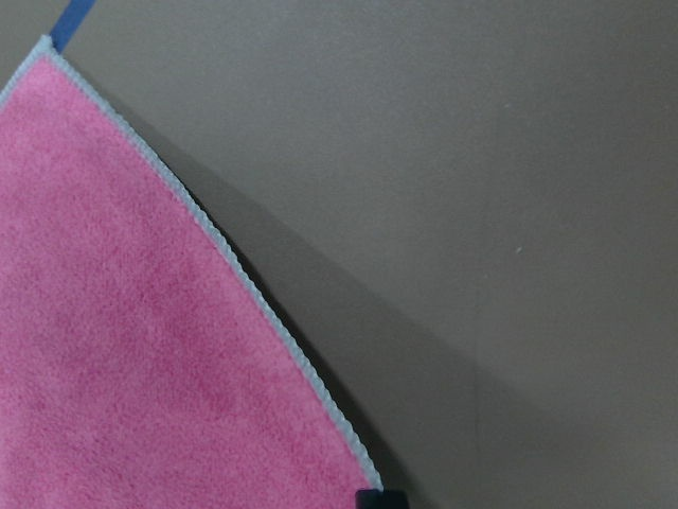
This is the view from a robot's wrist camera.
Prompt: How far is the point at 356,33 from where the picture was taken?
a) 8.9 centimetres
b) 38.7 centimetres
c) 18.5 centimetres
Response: c

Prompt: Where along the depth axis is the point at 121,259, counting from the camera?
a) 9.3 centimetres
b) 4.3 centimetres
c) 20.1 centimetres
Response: c

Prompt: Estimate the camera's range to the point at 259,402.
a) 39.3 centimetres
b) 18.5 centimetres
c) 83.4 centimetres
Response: b

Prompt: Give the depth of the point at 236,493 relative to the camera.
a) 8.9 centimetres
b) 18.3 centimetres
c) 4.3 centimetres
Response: b

